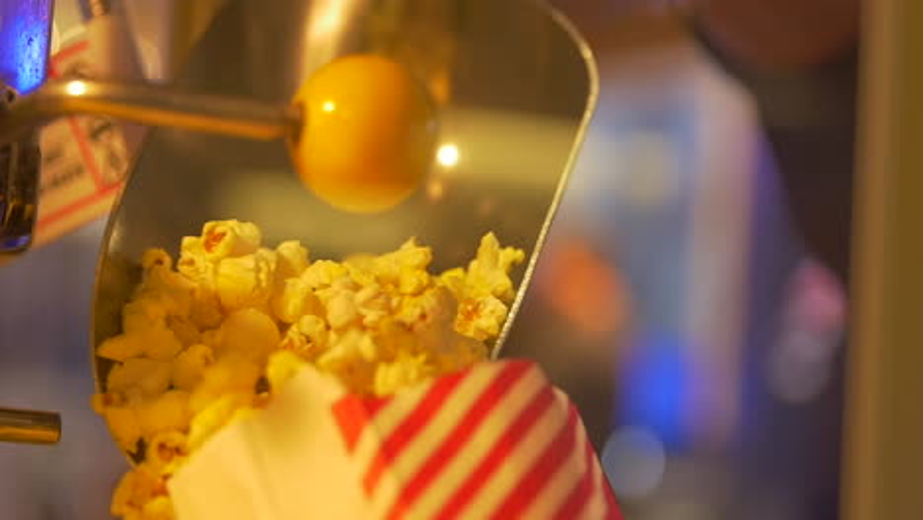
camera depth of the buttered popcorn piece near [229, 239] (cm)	55.7
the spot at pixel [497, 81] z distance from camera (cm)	71.2
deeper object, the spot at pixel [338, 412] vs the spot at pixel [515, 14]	spot at pixel [515, 14]
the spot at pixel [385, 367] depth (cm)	48.6
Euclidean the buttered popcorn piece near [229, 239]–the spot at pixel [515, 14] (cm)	17.4
